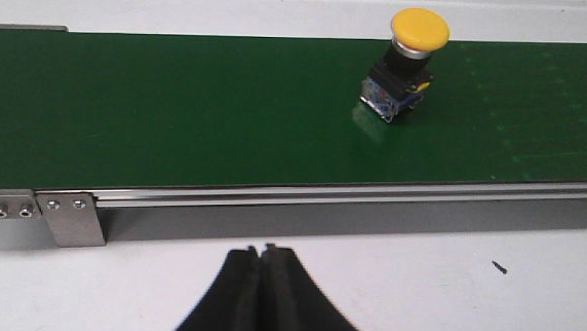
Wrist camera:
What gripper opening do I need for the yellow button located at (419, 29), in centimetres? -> The yellow button located at (419, 29): about 3.6 centimetres.
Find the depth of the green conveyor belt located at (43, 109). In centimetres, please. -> Depth: 34.9 centimetres.
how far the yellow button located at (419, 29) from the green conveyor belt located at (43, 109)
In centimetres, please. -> Around 25.6 centimetres.
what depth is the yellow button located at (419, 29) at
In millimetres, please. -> I'd say 320 millimetres.
